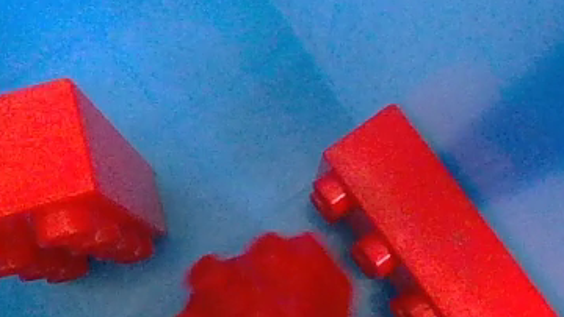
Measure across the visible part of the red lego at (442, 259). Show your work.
True span ≈ 2.5 cm
Edges: (398, 293), (488, 225)
Apparent span = √((488 − 398)² + (293 − 225)²) = 113 px
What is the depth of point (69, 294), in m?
0.151
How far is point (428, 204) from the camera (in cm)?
12.6
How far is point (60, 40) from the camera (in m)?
0.163
